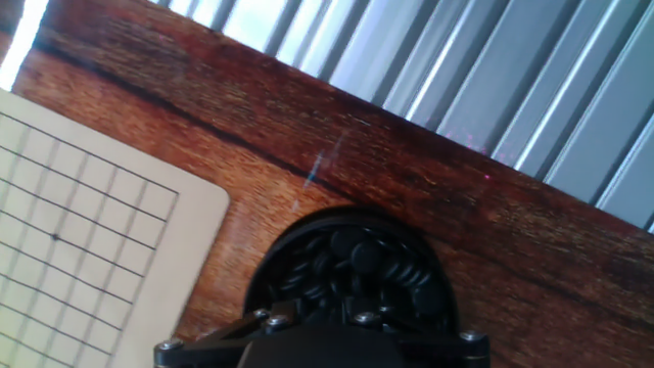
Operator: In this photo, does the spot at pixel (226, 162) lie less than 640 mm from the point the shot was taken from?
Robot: yes
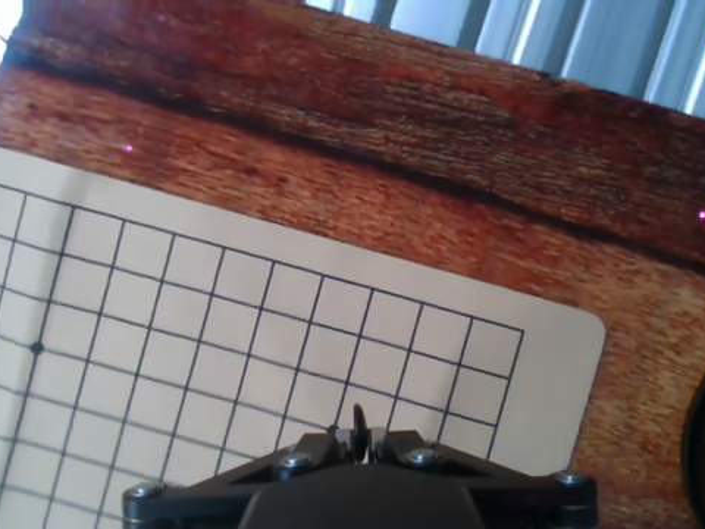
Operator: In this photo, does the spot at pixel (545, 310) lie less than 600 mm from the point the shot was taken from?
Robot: yes
